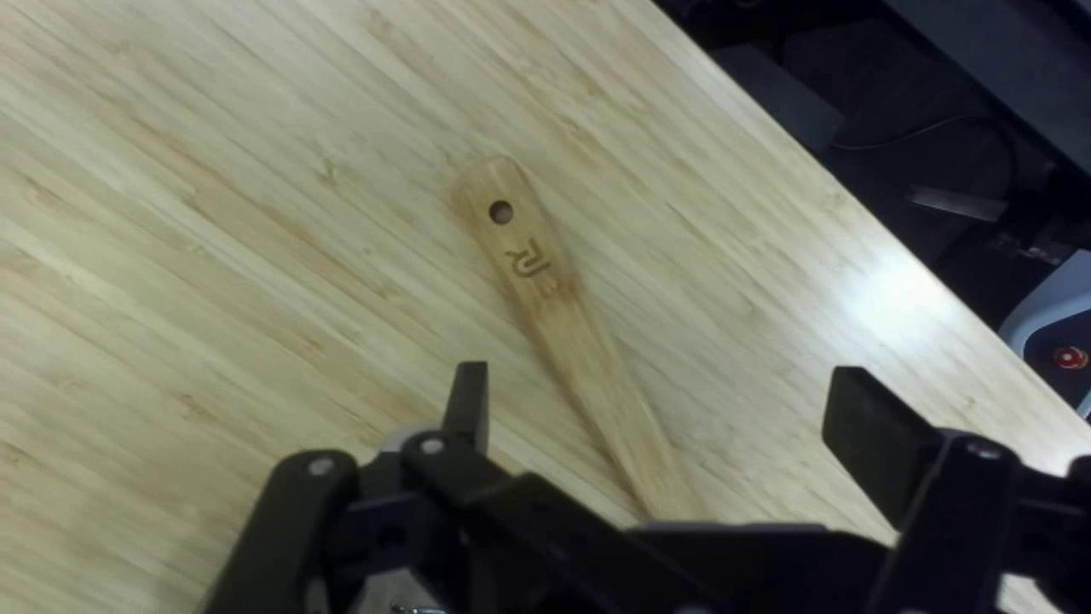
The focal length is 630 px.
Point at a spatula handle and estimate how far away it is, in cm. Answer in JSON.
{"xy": [588, 349], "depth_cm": 21.6}
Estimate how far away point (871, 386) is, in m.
0.142
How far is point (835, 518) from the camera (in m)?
0.257
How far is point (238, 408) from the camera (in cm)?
22.8
